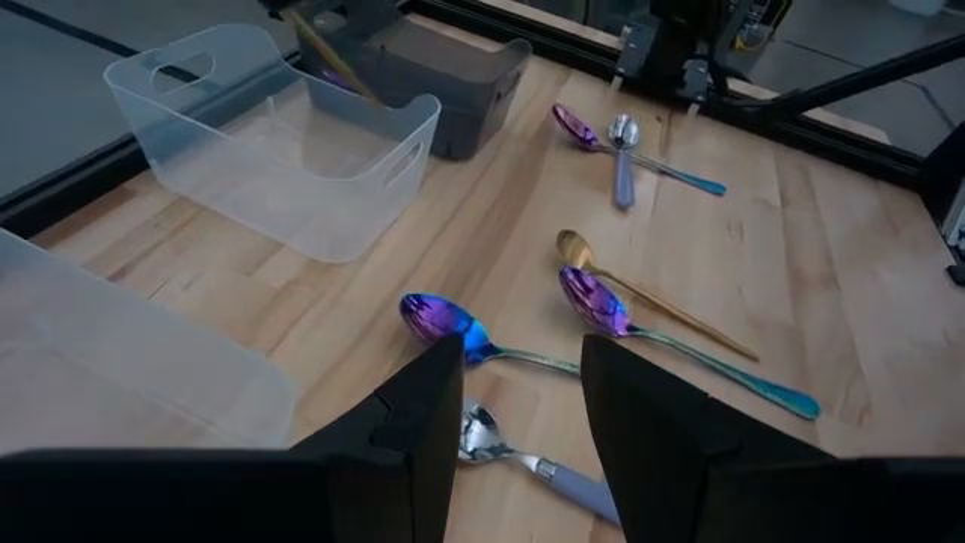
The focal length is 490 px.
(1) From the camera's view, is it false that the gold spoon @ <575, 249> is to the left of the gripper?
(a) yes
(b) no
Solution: a
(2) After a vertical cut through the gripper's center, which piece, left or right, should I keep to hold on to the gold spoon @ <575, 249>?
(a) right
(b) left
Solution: a
